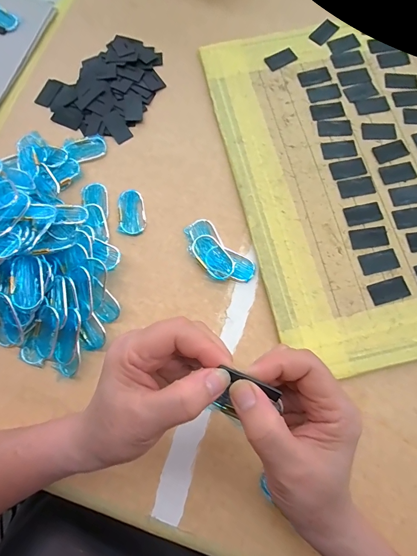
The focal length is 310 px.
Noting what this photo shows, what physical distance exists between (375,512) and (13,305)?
1.323ft

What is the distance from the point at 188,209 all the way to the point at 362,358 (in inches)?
9.98

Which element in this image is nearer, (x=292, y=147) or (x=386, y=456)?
(x=386, y=456)

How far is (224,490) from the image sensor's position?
0.29 m

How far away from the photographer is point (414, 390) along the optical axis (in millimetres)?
316

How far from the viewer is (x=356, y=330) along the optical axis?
1.069 feet

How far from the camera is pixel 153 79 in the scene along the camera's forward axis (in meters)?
0.43

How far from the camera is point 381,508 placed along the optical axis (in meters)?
0.29

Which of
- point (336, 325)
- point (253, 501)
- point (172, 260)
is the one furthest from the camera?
point (172, 260)

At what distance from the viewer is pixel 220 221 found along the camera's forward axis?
37.5cm

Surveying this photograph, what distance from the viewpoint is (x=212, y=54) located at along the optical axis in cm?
43.2

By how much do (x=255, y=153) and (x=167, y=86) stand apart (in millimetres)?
164

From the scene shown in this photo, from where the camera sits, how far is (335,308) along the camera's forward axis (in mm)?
333

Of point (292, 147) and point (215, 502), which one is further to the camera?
point (292, 147)

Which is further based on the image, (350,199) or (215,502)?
(350,199)

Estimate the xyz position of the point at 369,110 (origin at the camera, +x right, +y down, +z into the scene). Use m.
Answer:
(0.208, -0.217, 0.400)

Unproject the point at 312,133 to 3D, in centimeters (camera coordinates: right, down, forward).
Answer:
(13.3, -18.4, 39.3)

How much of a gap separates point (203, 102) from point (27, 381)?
1.324 feet

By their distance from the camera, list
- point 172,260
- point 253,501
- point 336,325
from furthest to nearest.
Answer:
point 172,260 → point 336,325 → point 253,501

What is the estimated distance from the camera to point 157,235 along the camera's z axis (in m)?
0.37

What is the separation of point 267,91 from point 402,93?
17.4 cm

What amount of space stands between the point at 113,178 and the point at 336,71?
0.33 meters

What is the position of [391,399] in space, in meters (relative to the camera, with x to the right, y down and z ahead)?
(0.186, 0.124, 0.315)
